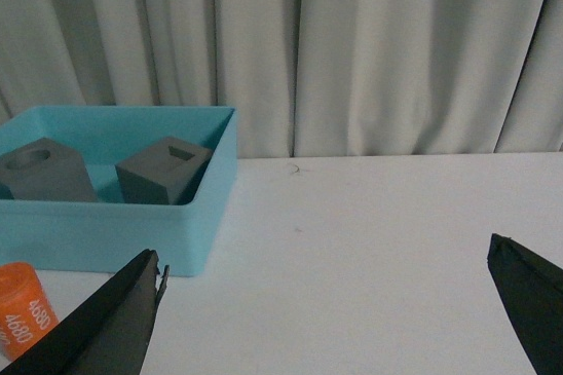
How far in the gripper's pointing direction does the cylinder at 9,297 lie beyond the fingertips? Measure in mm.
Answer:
About 147 millimetres.
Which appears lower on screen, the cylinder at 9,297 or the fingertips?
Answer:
The cylinder at 9,297.
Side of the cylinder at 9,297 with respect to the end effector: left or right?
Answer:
Left.
